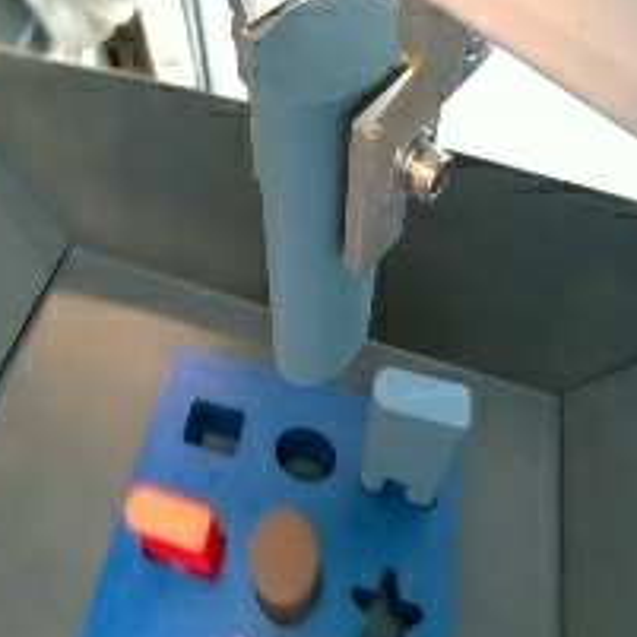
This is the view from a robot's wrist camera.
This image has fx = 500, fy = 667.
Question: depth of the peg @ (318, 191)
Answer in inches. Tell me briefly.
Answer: About 5.2 in from the camera.

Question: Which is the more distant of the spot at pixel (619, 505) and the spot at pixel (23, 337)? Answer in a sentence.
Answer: That's the spot at pixel (23, 337).

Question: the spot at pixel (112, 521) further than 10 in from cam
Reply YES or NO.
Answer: YES

